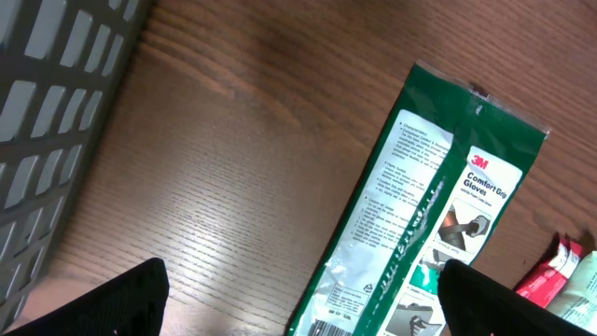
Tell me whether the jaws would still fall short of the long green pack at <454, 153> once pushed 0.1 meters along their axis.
Yes
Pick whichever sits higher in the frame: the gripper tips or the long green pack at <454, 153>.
The long green pack at <454, 153>
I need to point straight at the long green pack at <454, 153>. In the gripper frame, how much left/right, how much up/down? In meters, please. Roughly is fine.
0.13 meters to the right, 0.03 meters down
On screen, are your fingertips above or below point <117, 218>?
Below
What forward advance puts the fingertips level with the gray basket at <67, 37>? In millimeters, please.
About 76 millimeters
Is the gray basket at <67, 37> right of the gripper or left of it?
Left
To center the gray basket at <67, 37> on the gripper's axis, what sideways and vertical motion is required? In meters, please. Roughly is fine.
0.10 meters to the left, 0.07 meters up
